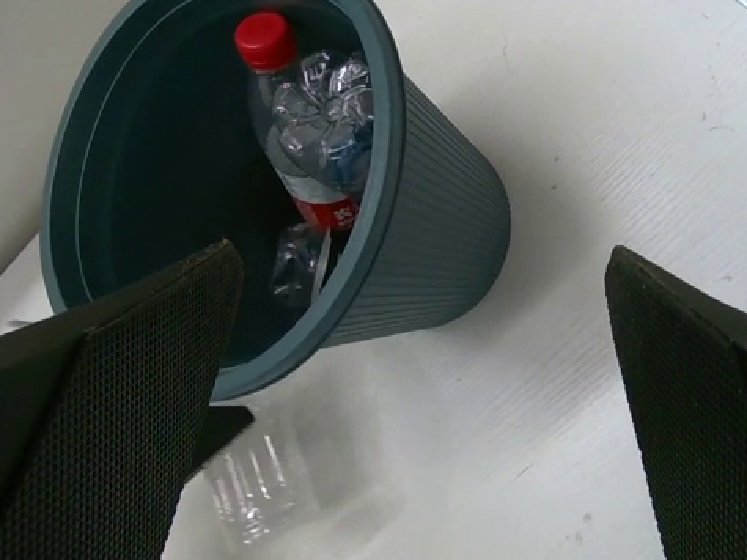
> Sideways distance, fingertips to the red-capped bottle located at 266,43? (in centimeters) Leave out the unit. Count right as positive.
-9.5
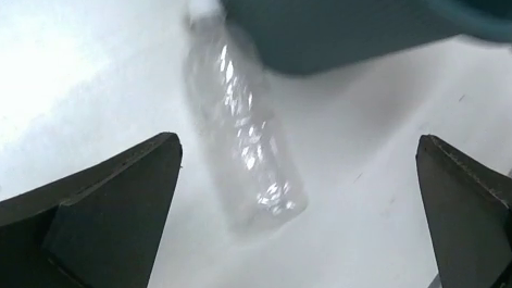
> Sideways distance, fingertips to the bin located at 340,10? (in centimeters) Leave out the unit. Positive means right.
2.3
